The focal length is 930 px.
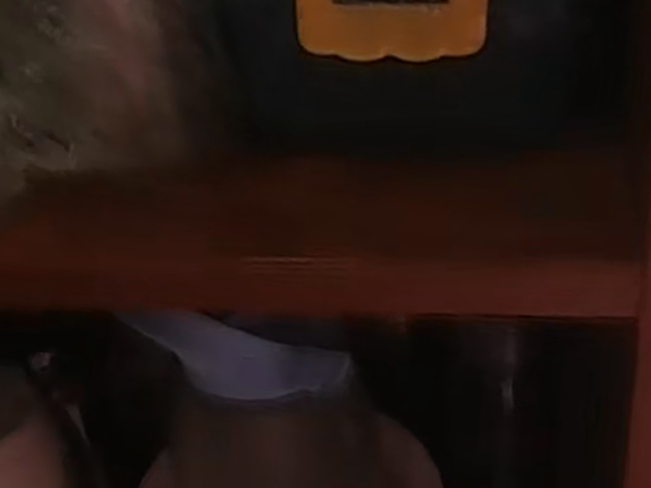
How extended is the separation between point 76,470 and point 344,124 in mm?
367

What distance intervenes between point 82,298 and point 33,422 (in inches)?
6.64

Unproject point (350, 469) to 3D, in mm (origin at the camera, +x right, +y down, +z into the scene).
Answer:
(12, 117, 480)

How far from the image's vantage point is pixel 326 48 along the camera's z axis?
0.993 feet

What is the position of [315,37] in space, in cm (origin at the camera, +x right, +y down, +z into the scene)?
(-0.4, -6.6, 30.2)

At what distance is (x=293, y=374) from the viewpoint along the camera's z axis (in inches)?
16.13

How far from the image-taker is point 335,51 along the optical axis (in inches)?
11.94

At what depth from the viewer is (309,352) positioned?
0.418 metres

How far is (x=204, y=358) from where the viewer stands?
0.403 metres

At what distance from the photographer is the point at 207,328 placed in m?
0.399

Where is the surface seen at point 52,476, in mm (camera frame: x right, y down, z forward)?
(-153, 130, 509)

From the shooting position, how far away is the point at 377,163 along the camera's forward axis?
318 millimetres

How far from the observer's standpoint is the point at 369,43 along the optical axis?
11.88 inches

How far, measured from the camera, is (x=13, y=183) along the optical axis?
323mm
